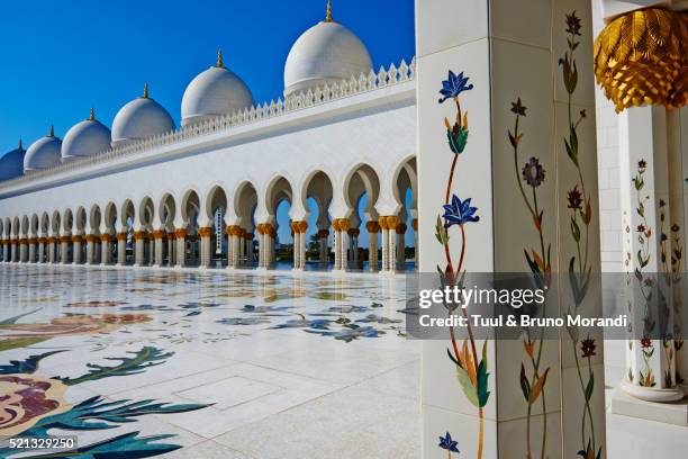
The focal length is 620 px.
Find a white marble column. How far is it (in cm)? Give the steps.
Location: (651, 248)
Opposite edges: (649, 106), (653, 401)
Apparent size = √((653 − 649)² + (401 − 106)²) = 295 px
True size ≈ 236.3 cm
Distance from the camera = focal length × true size ÷ apparent size = 620 × 236.3 ÷ 295 = 496.6 cm
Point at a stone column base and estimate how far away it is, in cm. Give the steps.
Location: (649, 407)
Opposite edges: (612, 399), (687, 416)
Apparent size = √((687 − 612)² + (416 − 399)²) = 77 px
True size ≈ 59.4 cm
Distance from the camera = focal length × true size ÷ apparent size = 620 × 59.4 ÷ 77 = 478.3 cm
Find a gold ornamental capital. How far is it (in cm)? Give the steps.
Location: (644, 59)
Opposite edges: (618, 111), (661, 9)
Apparent size = √((661 − 618)² + (111 − 9)²) = 111 px
True size ≈ 85.6 cm
Distance from the camera = focal length × true size ÷ apparent size = 620 × 85.6 ÷ 111 = 478.1 cm
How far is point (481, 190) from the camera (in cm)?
302.0
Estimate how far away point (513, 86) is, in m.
3.066
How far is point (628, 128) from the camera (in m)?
5.000
